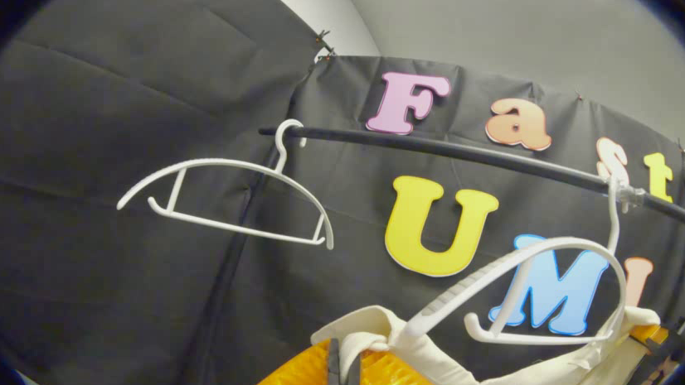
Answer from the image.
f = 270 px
**Question:** For this image, determine the depth of the point at <329, 69>.
A. 0.94 metres B. 1.62 metres
**Answer:** A

**Question:** I want to know how far the point at <547, 151> is from the camera.
A. 0.27 metres B. 0.39 metres C. 0.56 metres
**Answer:** C

**Question:** Estimate how far from the lens the point at <444, 213> is.
A. 0.17 metres B. 0.34 metres C. 0.64 metres
**Answer:** C

**Question:** Camera-to-point at <360, 349> range?
A. 0.05 metres B. 0.10 metres
**Answer:** B

**Question:** In this picture, how far from the camera is the black rail located at <475, 158>?
A. 0.32 metres B. 0.95 metres C. 0.18 metres D. 0.55 metres
**Answer:** A

**Question:** what is distance of the point at <157, 103> to the camera
A. 0.30 metres B. 0.60 metres
**Answer:** B

